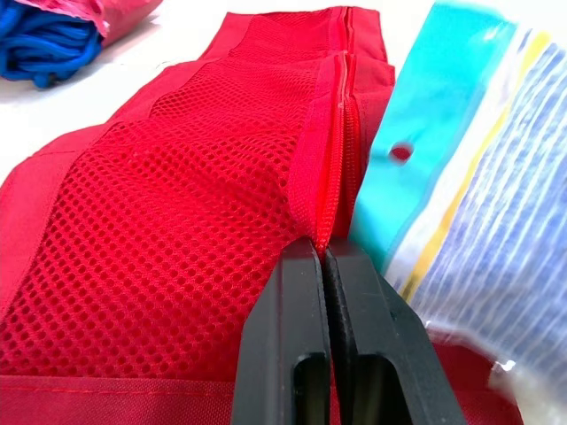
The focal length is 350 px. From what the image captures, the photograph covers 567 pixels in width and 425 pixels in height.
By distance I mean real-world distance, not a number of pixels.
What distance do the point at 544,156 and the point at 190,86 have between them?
170 millimetres

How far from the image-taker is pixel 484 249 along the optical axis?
0.277 ft

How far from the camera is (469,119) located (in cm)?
9.6

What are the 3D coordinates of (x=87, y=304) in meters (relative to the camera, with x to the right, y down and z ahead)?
(-0.062, 0.028, 0.106)

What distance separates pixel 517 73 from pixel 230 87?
0.460ft

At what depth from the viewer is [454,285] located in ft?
0.284

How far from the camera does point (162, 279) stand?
0.106 m

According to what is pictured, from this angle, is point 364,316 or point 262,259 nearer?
point 364,316

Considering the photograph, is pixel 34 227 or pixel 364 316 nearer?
pixel 364 316

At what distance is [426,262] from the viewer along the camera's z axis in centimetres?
8.8

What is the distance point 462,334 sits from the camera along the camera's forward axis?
0.089m

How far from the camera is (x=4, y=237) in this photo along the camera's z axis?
0.427ft

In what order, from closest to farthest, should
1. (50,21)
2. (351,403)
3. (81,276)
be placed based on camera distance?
1. (351,403)
2. (81,276)
3. (50,21)

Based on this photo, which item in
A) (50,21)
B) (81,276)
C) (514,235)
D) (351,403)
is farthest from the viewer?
(50,21)

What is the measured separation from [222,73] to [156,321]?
15.6 cm

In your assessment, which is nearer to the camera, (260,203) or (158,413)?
(158,413)

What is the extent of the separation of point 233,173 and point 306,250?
51mm

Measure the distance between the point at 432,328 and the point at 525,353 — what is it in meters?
0.021

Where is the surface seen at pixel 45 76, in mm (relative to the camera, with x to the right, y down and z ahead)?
(-223, -127, 317)

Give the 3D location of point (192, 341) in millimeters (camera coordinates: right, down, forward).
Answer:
(-26, 35, 95)

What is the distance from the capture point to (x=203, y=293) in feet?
0.327

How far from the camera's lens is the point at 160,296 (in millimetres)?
104

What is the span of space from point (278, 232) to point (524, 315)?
0.066 metres
